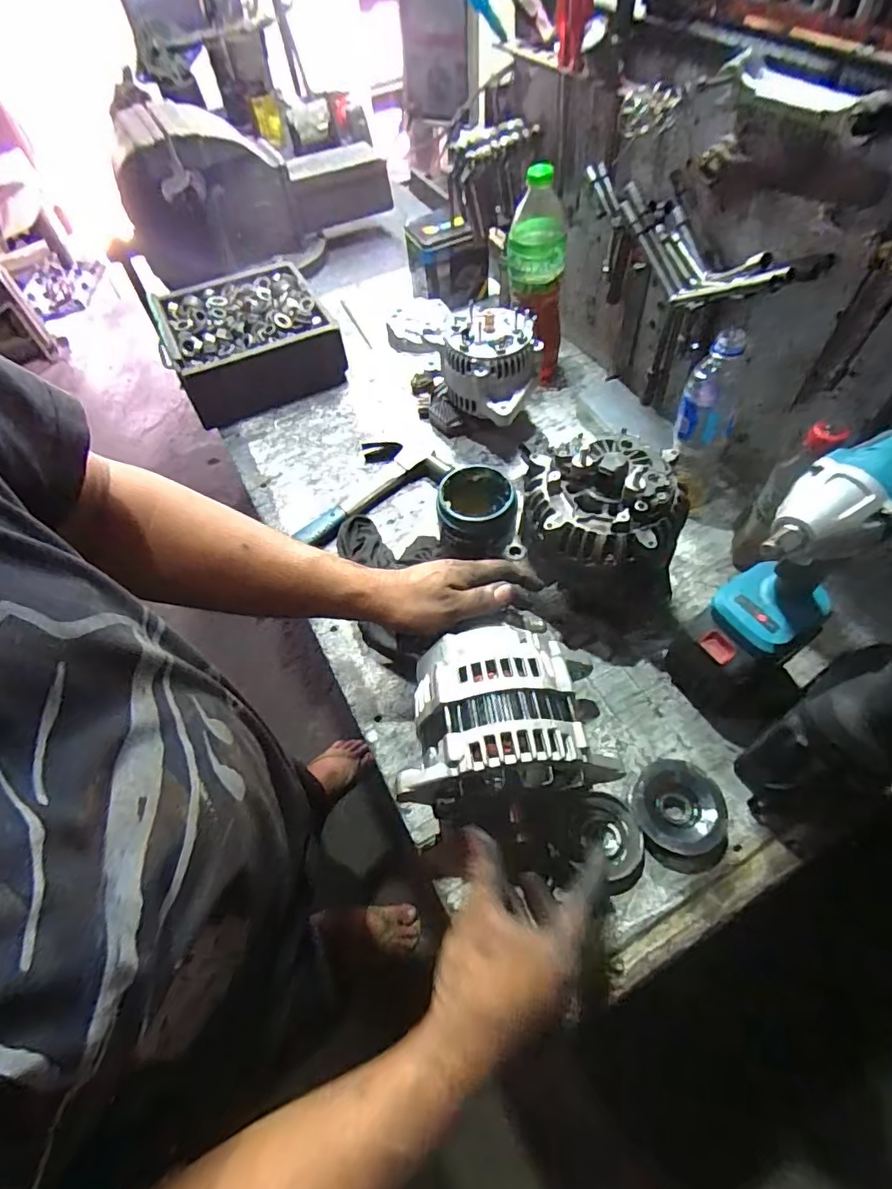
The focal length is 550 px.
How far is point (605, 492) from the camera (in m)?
0.495
